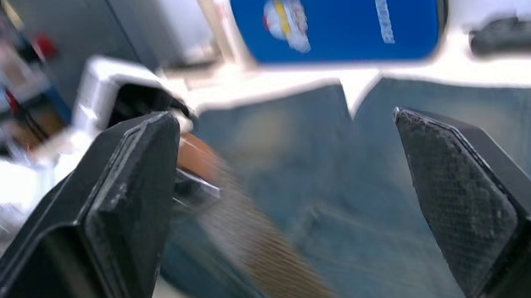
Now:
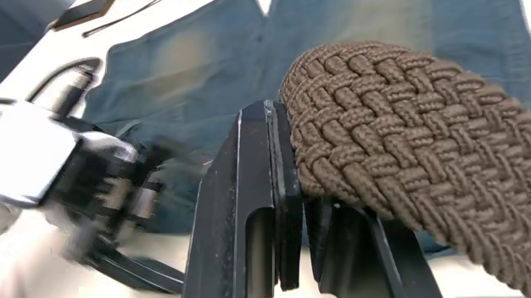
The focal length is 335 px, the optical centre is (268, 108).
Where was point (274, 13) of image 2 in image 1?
[360, 114]
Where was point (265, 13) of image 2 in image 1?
[351, 112]
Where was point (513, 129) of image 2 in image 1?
out of view
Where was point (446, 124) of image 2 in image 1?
out of view
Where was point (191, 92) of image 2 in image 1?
[262, 168]
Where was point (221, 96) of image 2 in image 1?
[289, 180]
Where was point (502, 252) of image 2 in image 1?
out of view
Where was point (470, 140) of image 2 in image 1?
out of view
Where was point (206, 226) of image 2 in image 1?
on the gripper
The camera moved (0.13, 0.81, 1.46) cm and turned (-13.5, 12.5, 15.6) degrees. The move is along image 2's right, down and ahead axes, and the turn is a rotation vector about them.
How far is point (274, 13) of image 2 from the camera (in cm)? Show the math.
Same point in image 1: (360, 114)
Lens distortion: small
Corrected for the turn = (360, 114) rotated by (13.5, -12.5, -15.6) degrees = (274, 20)
Disparity in y = 20 - 13 = 7 px, too small to triangulate
Estimated depth ~ 44.9 cm
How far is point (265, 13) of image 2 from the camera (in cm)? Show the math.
Same point in image 1: (351, 112)
Lens distortion: small
Corrected for the turn = (351, 112) rotated by (13.5, -12.5, -15.6) degrees = (265, 21)
Disparity in y = 21 - 13 = 8 px, too small to triangulate
Estimated depth ~ 46.5 cm
